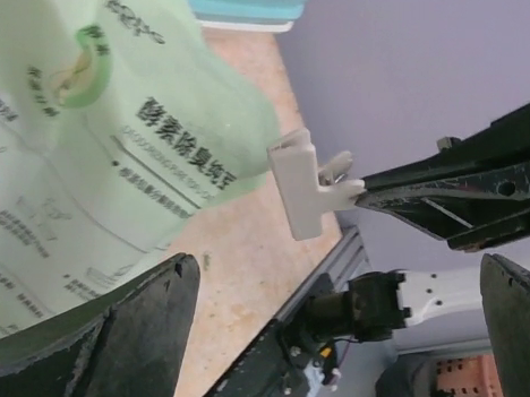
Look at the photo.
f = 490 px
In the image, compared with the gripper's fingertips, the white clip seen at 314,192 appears higher.
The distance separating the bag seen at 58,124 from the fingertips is 139 mm.
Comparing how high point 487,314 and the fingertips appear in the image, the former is lower.
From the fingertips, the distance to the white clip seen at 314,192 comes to 105 mm.
